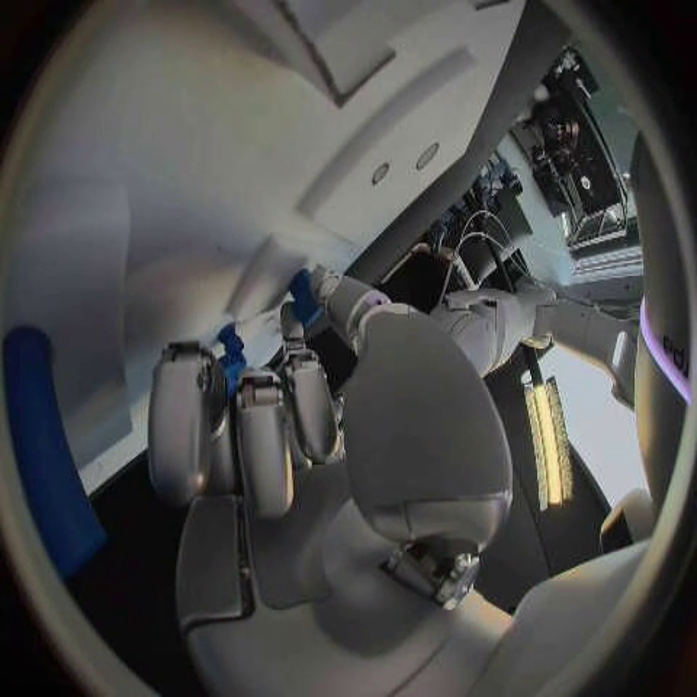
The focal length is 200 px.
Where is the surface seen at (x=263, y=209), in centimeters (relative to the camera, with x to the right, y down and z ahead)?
(-3.2, -4.4, 6.7)

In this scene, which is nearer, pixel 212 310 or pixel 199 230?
pixel 199 230

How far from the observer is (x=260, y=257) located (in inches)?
3.52

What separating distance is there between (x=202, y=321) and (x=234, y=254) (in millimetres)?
39

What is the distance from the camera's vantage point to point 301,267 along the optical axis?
0.422 ft

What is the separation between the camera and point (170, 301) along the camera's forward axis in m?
0.059

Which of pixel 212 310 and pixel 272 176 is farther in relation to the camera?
pixel 212 310

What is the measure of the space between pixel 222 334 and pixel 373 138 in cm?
12.8

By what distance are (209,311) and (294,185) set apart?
0.219 feet

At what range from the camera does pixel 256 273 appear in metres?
0.093

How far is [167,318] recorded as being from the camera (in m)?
0.063

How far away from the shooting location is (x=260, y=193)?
0.197 ft

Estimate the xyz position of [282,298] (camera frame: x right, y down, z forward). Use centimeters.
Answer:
(-4.7, -3.1, 14.6)

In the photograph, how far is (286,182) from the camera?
65 mm

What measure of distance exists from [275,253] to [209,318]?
4.8cm

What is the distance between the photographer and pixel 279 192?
6.6 cm

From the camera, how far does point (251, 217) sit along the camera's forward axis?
6.6 cm

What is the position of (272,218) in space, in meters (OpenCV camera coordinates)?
(-0.031, -0.045, 0.075)

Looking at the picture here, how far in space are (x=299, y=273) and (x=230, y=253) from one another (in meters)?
0.061

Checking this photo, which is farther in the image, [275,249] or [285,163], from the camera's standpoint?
[275,249]

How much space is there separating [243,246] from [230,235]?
1.1 centimetres
